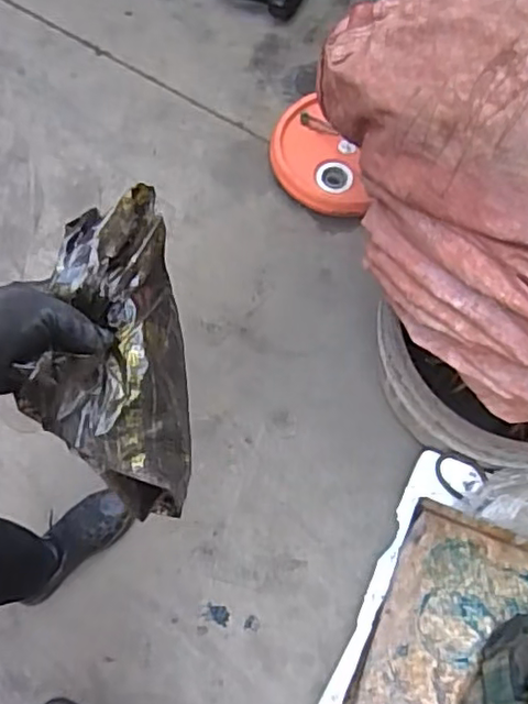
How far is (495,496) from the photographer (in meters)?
1.105

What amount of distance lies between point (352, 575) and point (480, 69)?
2.829 ft

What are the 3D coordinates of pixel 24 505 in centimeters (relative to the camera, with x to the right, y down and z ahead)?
(-43.4, 28.1, 126.1)

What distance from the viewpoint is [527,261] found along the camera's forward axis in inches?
27.67

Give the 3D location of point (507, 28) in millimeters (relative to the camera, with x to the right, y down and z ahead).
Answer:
(247, -327, 673)

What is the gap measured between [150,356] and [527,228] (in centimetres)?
40.8

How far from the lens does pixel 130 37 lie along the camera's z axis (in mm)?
1566

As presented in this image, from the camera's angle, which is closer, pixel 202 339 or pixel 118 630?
pixel 118 630

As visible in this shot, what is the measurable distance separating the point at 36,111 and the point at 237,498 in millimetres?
964

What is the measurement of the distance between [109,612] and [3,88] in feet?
3.741

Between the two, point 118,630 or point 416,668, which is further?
point 118,630

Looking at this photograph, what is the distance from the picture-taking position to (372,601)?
1.140 metres

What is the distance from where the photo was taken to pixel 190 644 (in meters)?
1.183

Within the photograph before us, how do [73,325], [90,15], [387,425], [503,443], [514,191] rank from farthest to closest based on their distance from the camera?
[90,15] > [387,425] > [503,443] > [514,191] > [73,325]

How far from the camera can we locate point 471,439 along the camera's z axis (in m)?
1.014

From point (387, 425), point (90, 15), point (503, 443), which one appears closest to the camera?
point (503, 443)

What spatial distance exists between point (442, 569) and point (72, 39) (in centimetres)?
138.6

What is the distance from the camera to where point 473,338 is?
0.789 metres

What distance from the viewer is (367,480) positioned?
1.238m

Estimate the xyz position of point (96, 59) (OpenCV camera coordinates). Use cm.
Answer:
(-37.3, -65.4, 155.7)

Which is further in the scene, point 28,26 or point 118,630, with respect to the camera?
point 28,26

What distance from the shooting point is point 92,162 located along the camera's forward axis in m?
1.508

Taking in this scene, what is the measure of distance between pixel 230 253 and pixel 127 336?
0.877 m
